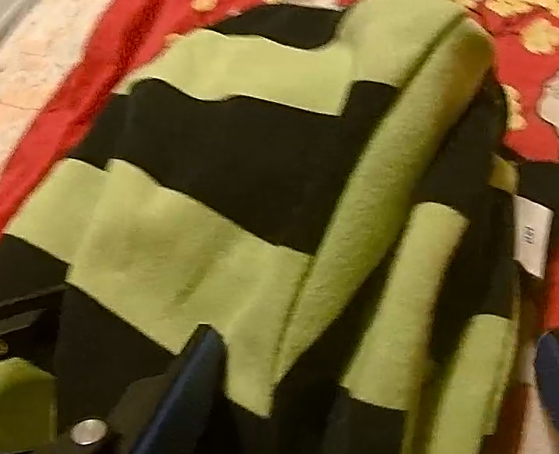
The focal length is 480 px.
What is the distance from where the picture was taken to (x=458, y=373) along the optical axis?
0.094 metres

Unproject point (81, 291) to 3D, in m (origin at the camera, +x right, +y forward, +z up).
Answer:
(-0.057, 0.127, -0.018)

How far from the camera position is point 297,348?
0.331ft

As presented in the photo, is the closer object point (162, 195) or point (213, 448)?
point (213, 448)

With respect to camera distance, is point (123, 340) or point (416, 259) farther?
point (123, 340)

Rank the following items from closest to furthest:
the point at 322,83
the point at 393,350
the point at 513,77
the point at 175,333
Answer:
1. the point at 393,350
2. the point at 175,333
3. the point at 322,83
4. the point at 513,77

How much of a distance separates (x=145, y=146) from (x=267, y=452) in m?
0.104

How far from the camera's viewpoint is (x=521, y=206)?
0.401 feet

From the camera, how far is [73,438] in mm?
75

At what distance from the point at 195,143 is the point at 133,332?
0.202ft

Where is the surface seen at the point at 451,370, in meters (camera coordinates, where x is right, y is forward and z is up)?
(0.036, 0.095, -0.031)

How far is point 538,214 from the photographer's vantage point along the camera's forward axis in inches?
4.79

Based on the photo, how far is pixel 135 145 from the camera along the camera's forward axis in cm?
15.7

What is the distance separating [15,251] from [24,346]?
0.036m

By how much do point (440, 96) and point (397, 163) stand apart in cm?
1.9

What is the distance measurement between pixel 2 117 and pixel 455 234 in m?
0.561

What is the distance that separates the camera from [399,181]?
0.099 metres

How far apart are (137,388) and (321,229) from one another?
52 millimetres

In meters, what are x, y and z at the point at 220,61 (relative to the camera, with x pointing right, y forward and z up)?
(-0.026, 0.184, 0.066)

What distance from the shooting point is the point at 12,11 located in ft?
4.370

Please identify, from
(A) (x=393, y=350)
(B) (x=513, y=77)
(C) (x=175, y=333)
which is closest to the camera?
(A) (x=393, y=350)

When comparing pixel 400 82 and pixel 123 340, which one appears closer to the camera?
pixel 400 82

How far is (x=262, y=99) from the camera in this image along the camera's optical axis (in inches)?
5.94
